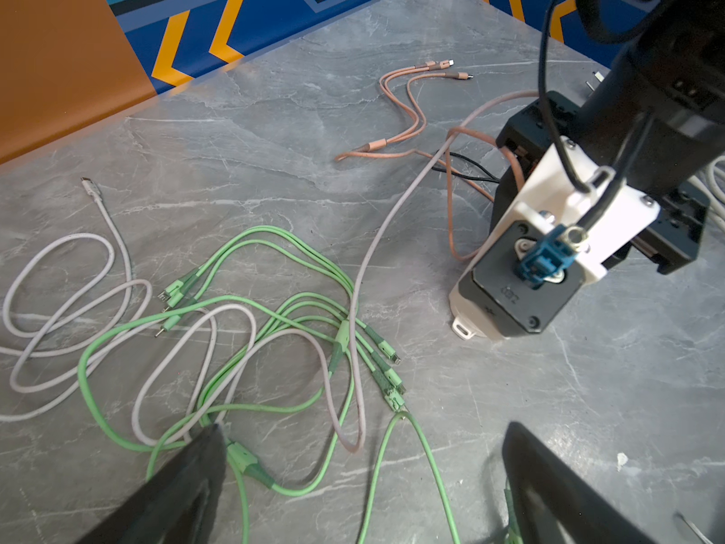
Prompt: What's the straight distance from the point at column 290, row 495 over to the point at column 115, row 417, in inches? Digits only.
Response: 5.7

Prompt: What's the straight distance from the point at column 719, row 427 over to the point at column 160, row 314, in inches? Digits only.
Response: 18.4

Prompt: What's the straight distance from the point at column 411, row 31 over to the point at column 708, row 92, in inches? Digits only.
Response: 18.8

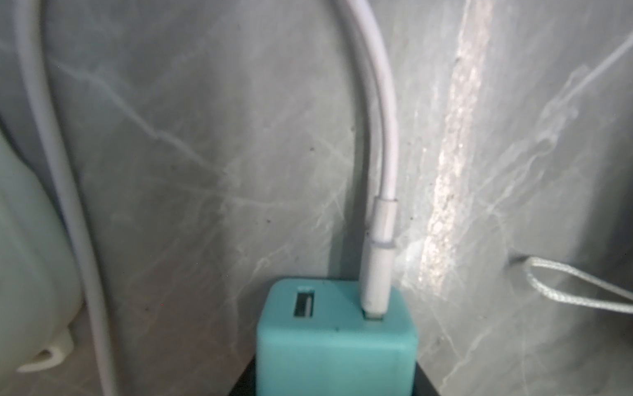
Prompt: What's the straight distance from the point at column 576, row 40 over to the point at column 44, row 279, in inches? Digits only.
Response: 5.9

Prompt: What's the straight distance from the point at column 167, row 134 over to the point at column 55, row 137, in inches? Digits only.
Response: 1.2

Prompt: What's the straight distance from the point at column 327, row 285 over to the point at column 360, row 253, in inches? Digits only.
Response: 0.5

